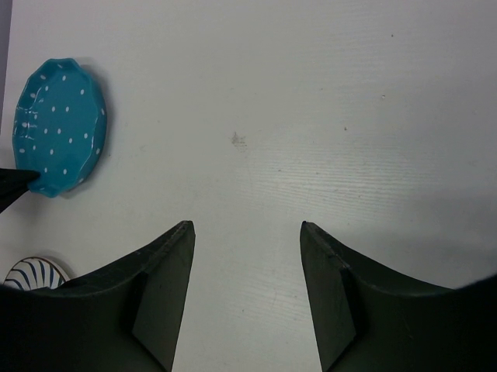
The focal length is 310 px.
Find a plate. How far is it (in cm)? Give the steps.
Location: (60, 114)
Edge pixels: (51, 197), (68, 58)
Apparent size = sqrt((68 - 51)^2 + (197 - 58)^2) = 140 px
True size ≈ 19.4 cm
Distance = focal length * true size / apparent size = 310 * 19.4 / 140 = 43.0 cm
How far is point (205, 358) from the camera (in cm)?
32.1
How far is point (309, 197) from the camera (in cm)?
28.1
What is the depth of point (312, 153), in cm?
28.1
